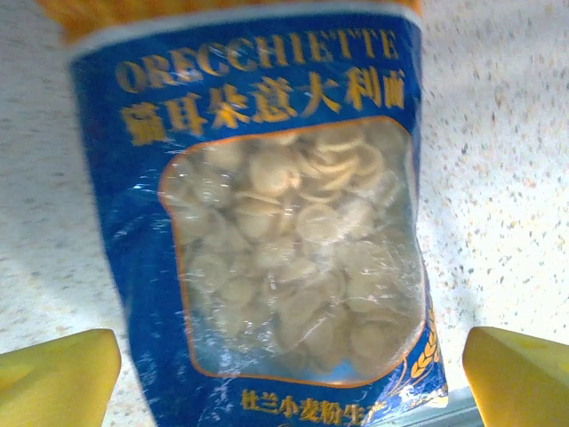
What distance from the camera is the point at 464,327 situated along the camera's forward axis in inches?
8.82

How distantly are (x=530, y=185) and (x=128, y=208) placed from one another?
0.769ft

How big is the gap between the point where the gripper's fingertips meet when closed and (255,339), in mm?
87

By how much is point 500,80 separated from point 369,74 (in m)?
0.118

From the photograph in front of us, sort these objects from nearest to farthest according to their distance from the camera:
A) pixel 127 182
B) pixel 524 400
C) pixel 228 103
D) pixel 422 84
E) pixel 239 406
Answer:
pixel 524 400 < pixel 228 103 < pixel 127 182 < pixel 239 406 < pixel 422 84

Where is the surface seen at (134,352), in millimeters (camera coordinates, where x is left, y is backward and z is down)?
(76, -173, 68)

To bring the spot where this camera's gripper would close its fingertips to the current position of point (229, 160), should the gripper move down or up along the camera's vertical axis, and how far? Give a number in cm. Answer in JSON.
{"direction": "up", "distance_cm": 5.8}

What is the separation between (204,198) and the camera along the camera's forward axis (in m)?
0.157

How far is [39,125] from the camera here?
18.0cm

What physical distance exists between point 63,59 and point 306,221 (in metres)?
0.151

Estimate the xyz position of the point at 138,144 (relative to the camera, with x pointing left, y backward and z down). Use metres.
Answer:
(0.062, -0.146, -0.030)

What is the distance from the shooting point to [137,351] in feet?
0.567

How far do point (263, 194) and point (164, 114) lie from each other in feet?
0.171

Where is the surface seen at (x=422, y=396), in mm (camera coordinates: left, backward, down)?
(-68, -170, 89)

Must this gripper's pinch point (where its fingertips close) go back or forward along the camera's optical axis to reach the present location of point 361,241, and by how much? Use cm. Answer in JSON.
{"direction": "forward", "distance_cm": 6.8}

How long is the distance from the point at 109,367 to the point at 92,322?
0.411ft

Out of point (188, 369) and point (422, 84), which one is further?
point (422, 84)

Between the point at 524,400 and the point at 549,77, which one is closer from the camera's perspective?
the point at 524,400

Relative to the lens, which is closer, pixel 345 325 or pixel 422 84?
pixel 345 325

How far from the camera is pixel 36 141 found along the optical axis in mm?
181

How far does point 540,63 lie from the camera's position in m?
0.208

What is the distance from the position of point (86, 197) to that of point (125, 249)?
4.3 cm

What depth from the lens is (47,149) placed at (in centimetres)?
18.2

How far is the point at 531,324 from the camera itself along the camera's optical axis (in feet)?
0.754

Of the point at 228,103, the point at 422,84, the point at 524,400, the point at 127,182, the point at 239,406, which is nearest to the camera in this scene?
the point at 524,400

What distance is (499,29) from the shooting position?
0.666 ft

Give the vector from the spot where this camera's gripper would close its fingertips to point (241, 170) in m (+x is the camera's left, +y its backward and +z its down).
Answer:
(0.020, -0.055, -0.054)
